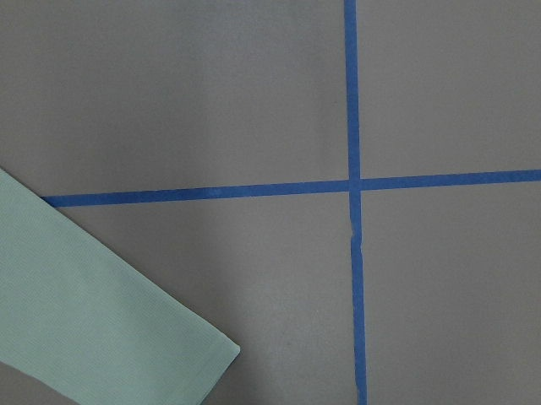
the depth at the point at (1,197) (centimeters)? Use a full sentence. The camera sees the point at (1,197) at a depth of 32.9 centimetres.
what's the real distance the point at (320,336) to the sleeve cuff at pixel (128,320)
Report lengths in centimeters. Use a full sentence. The actual distance between the point at (320,336) and the sleeve cuff at pixel (128,320) is close to 17.0 centimetres.
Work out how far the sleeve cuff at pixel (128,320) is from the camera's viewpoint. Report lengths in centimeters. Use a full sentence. The distance between the lens and the sleeve cuff at pixel (128,320) is 34.3 centimetres.
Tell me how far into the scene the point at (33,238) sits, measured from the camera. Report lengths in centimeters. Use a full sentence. The photo places the point at (33,238) at a depth of 33.4 centimetres.
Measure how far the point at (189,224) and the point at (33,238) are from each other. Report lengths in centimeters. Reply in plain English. Straight-line distance, the point at (189,224) to the point at (33,238): 13.4 centimetres.
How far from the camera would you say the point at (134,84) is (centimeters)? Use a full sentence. The distance from the camera to the point at (134,84) is 32.6 centimetres.
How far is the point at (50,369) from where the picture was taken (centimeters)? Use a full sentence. From the lens, the point at (50,369) is about 34.3 centimetres away.
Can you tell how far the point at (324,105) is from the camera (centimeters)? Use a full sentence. The distance between the lens and the point at (324,105) is 33.0 centimetres.
